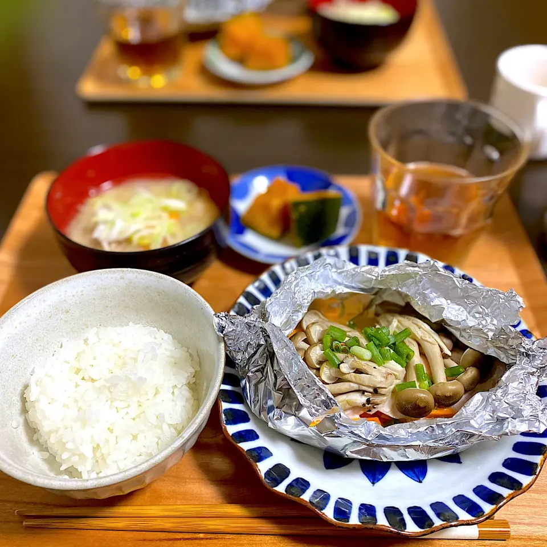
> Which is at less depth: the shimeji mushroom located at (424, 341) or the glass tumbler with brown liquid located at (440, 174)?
The shimeji mushroom
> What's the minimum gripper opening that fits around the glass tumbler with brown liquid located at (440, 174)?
Approx. 85 mm
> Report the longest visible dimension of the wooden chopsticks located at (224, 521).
Approx. 216 mm
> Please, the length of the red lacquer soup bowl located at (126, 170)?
Approx. 104 mm
